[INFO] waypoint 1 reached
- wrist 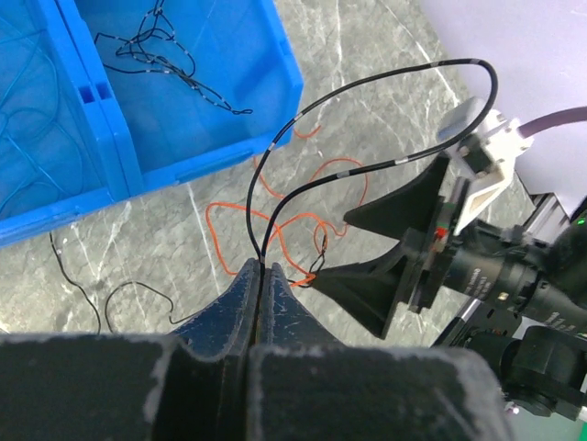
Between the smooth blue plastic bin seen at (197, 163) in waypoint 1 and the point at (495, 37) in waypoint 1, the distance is 445 millimetres.
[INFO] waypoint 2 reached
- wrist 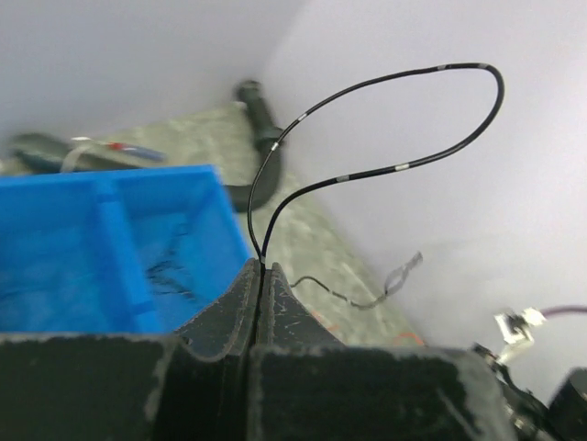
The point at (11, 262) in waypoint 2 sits 457 millimetres from the camera.
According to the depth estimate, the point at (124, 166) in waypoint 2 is 556 millimetres from the camera.
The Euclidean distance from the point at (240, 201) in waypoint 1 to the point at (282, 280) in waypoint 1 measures 296 millimetres.
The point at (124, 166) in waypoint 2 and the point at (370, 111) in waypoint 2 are 412 millimetres apart.
